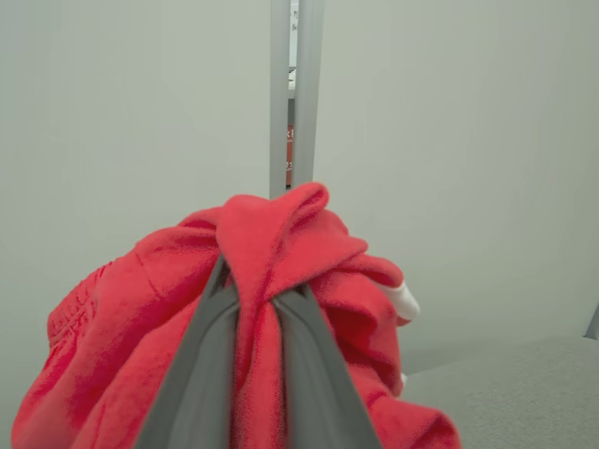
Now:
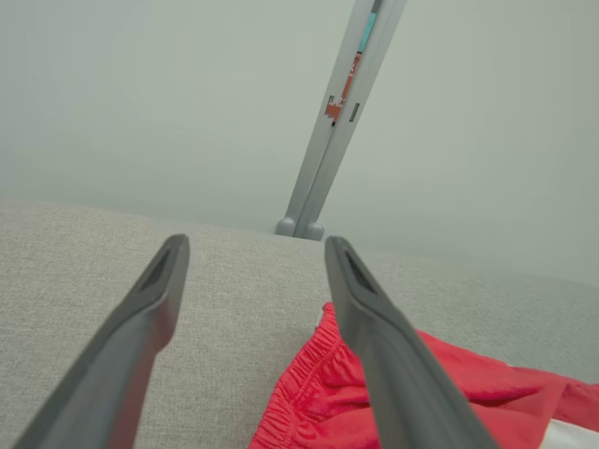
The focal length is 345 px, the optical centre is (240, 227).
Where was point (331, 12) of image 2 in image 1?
[262, 177]
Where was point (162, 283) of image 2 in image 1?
moved
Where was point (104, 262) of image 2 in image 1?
out of view
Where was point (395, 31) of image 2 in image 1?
[325, 174]
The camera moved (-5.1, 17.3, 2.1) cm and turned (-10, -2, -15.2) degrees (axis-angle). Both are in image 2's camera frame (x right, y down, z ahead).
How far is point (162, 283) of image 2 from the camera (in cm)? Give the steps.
In image 1: it moved, so can't triangulate
Estimated depth ≈ 8.4 cm
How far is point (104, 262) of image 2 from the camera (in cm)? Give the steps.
In image 1: out of view, so can't triangulate
Estimated depth ≈ 31.1 cm
